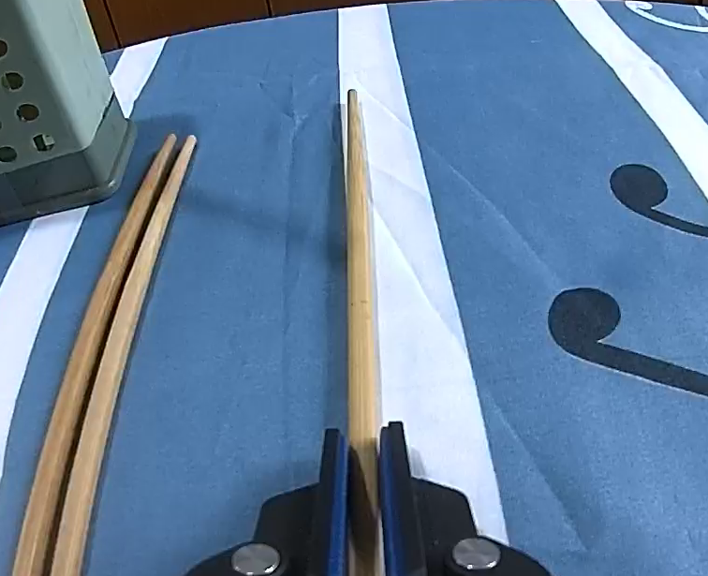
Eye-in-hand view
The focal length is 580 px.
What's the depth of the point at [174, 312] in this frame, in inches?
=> 6.6 inches
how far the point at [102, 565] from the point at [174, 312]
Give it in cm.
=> 7.8 centimetres
